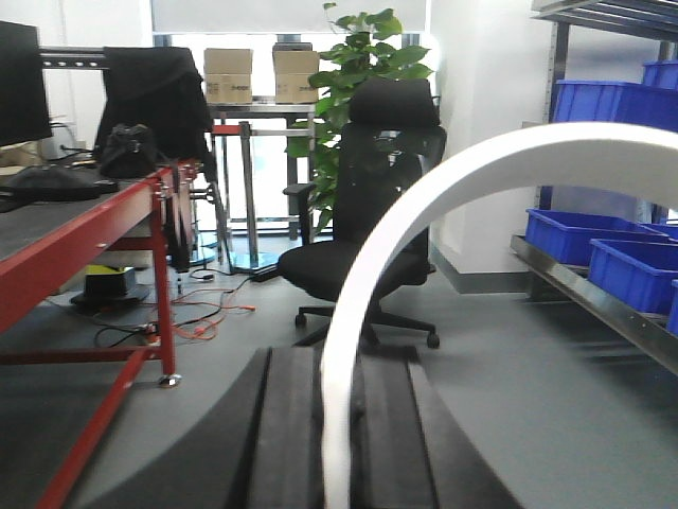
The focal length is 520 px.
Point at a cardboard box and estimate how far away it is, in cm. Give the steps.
Location: (292, 66)
Edge pixels: (296, 51), (296, 102)
Size in pixels = 102 - 51 = 51 px
Actual size ≈ 28.5 cm
Depth = focal length * actual size / size in pixels = 520 * 28.5 / 51 = 290.6 cm
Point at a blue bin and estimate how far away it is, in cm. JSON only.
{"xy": [637, 273], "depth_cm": 178.6}
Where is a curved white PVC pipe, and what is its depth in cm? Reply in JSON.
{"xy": [631, 159], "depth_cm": 11.5}
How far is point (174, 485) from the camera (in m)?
0.07
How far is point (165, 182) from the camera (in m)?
1.77
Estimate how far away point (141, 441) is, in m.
1.66
